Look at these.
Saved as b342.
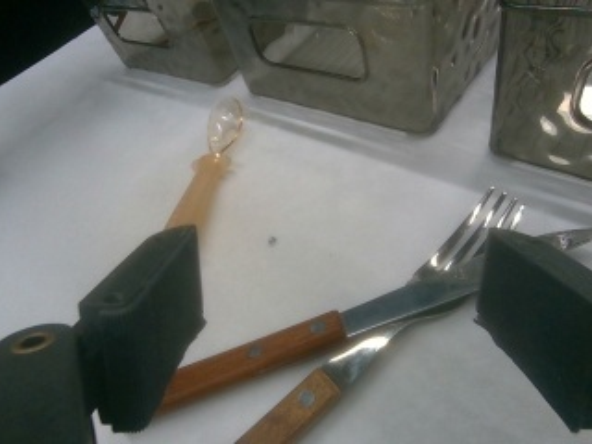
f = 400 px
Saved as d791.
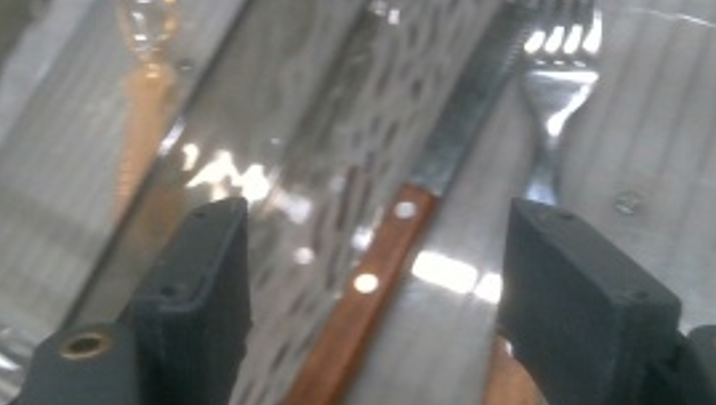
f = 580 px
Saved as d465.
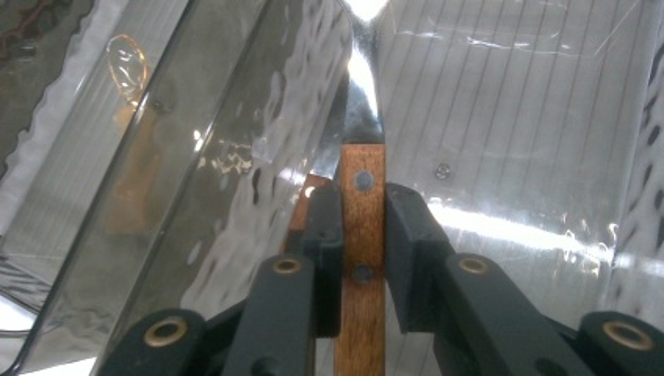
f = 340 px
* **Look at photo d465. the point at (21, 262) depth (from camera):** 8 inches.
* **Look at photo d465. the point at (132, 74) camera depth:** 9 inches.
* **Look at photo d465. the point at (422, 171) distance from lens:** 7 inches.
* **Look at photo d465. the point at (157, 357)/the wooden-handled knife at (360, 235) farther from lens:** The wooden-handled knife at (360, 235).
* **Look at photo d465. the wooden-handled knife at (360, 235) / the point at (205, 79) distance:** 4 inches.
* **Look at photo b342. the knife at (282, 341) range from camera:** 6 inches.
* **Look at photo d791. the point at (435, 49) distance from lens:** 8 inches.
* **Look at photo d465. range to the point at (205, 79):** 6 inches.
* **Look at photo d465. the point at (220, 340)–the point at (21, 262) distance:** 9 inches.
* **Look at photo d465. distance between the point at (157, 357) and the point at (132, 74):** 9 inches.
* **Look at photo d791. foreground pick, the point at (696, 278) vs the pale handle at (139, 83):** The point at (696, 278).
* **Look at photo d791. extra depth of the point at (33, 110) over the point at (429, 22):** 3 inches.
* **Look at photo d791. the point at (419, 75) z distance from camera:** 8 inches.
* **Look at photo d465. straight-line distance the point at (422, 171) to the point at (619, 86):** 4 inches.
